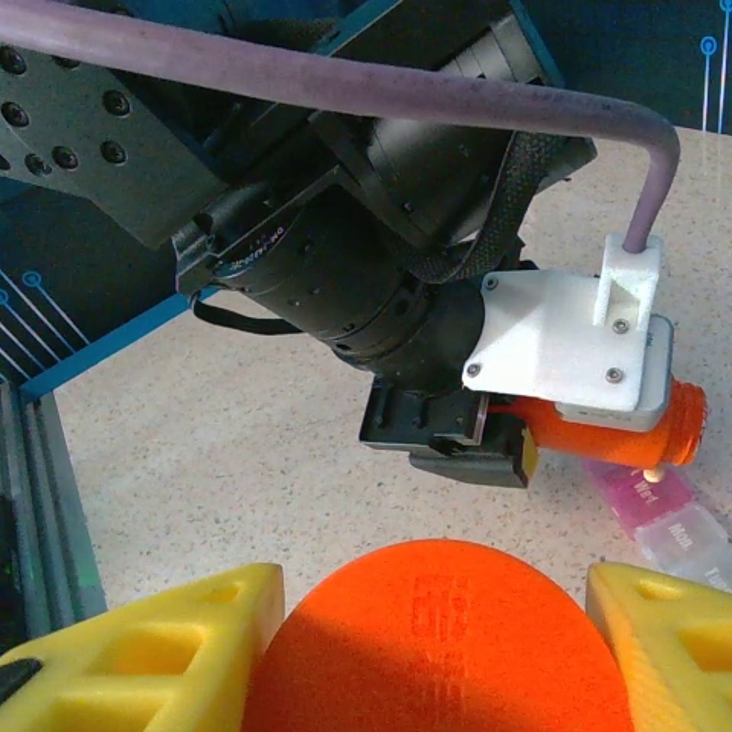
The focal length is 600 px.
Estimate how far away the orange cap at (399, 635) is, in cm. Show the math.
Real size: about 4.2 cm
Edge pixels: (276, 635), (600, 635)
Apparent size = 600 - 276 = 324 px
Depth = focal length * real size / apparent size = 600 * 4.2 / 324 = 7.8 cm
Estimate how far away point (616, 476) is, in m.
0.338
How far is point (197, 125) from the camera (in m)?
0.160
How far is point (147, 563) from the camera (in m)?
0.415
